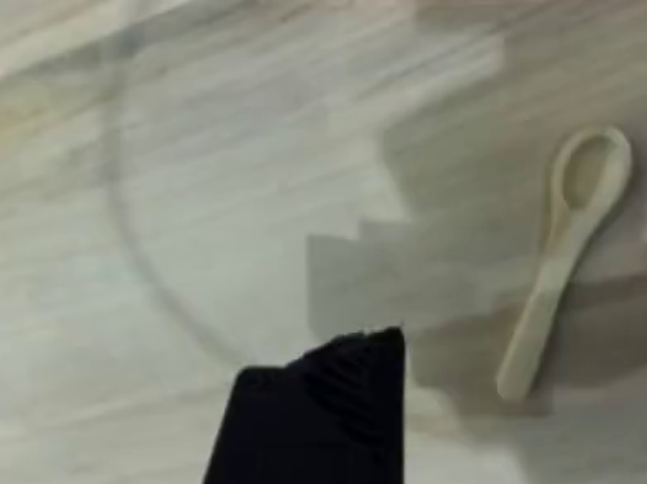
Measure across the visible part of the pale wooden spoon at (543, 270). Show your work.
True size ~ 9.2 cm
Edges: (506, 349), (613, 128)
Apparent size = sqrt((613 - 506)**2 + (349 - 128)**2) = 246 px
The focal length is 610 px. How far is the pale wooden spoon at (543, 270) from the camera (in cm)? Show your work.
Depth = focal length * true size / apparent size = 610 * 9.2 / 246 = 22.8 cm
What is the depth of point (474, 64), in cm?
20.5
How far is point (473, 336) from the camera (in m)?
0.24
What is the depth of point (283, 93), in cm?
21.3
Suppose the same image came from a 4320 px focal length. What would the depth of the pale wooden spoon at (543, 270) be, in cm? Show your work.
Depth = focal length * true size / apparent size = 4320 * 9.2 / 246 = 161.6 cm
